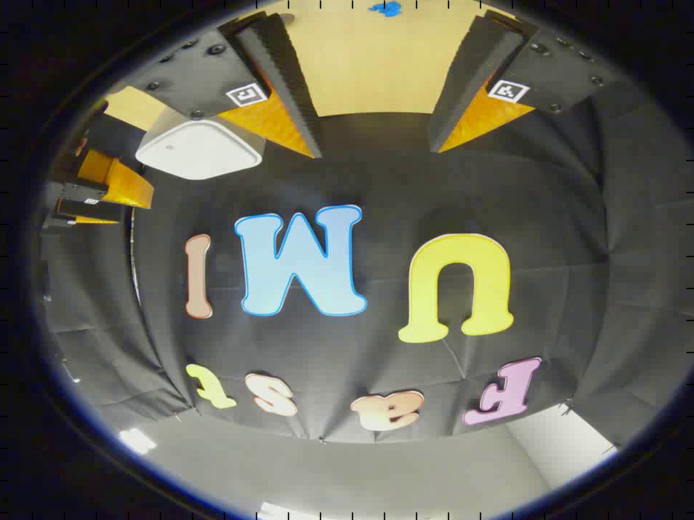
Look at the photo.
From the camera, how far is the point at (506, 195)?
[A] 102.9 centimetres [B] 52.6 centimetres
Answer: B
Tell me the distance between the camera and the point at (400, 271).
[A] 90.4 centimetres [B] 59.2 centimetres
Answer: B
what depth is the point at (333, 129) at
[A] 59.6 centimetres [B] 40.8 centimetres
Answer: A
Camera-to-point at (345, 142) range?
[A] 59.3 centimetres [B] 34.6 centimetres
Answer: A
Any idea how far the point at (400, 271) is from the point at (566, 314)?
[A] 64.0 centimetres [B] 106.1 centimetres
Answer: A
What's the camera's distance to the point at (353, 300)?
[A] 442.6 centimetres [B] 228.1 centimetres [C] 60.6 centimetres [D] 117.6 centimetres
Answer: C
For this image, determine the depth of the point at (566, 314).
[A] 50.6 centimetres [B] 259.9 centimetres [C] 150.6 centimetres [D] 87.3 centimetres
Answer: A
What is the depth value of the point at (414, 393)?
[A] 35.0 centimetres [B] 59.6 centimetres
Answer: B
